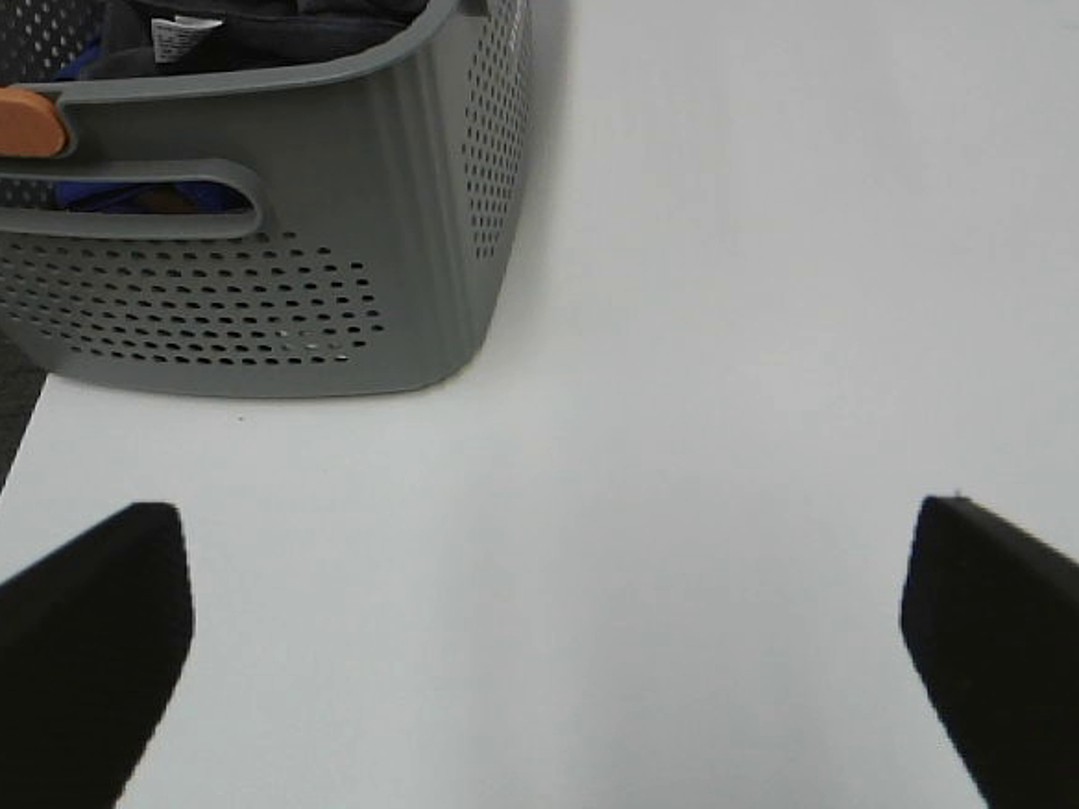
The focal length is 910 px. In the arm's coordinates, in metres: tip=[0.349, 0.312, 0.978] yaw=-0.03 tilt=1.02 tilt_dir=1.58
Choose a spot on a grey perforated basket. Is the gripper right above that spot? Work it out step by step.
Grey perforated basket: pixel (294, 274)
Where the gripper would land: below the image
Error right in the image ≈ -0.108 m
Error up in the image ≈ 0.189 m
Image right, in the arm's axes = (cos(yaw), sin(yaw)) = (cos(-0.03), sin(-0.03)) = (1.000, -0.030)
Image up, in the arm's axes = (-sin(yaw), cos(yaw)) = (0.030, 1.000)
Move = error right * image right + error up * image up = -0.108 * (1.000, -0.030) + 0.189 * (0.030, 1.000) = (-0.102, 0.192) m
New position = tip + move = (0.349, 0.312) + (-0.102, 0.192) = (0.247, 0.504) m
Length of the move = sqrt((-0.102)^2 + 0.192^2) = 0.217 m
Lined up (within 0.02 m)? 0.217 >= 0.02, so no
